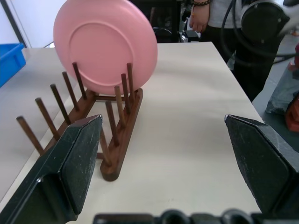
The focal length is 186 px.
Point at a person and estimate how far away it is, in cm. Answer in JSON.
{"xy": [205, 11], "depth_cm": 78.0}
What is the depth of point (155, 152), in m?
0.29
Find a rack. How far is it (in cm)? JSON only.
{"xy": [122, 140], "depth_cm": 29.0}
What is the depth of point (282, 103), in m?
1.29
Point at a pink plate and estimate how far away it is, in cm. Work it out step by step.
Pixel: (105, 44)
Opposite edges: (55, 47), (157, 47)
Span in the image = 157 - 55 = 102 px
Real span ~ 18.1 cm
Depth = focal length * real span / span in the image = 186 * 18.1 / 102 = 33.0 cm
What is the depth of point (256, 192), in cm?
7.5
